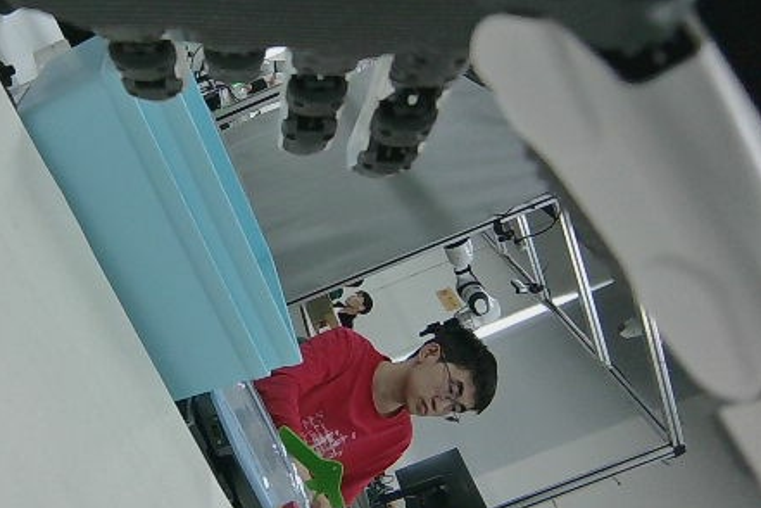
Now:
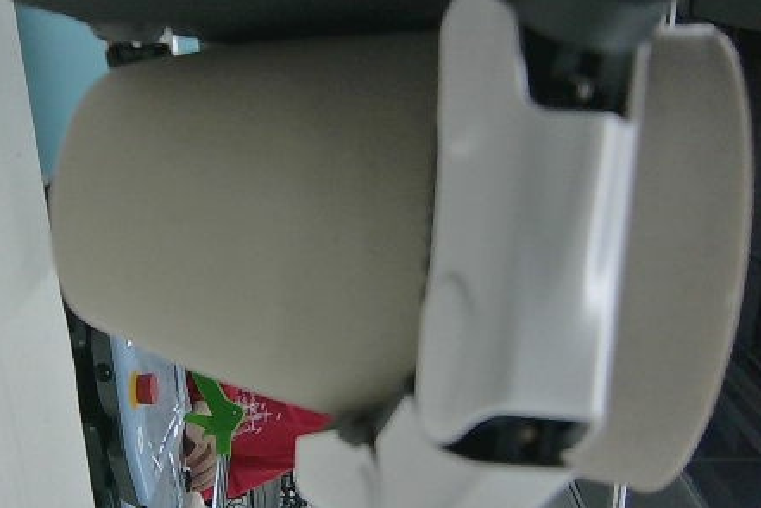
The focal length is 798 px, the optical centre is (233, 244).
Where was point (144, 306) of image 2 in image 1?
out of view
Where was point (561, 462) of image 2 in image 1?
on the gripper
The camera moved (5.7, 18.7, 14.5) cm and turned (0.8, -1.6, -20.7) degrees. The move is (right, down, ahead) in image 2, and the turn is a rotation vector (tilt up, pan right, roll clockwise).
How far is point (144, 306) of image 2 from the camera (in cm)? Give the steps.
Same point in image 1: out of view, so can't triangulate
Depth by eye ≈ 12.3 cm
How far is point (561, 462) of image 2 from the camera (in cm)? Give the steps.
Same point in image 1: it moves with the camera, so can't triangulate
Depth by eye ≈ 8.4 cm
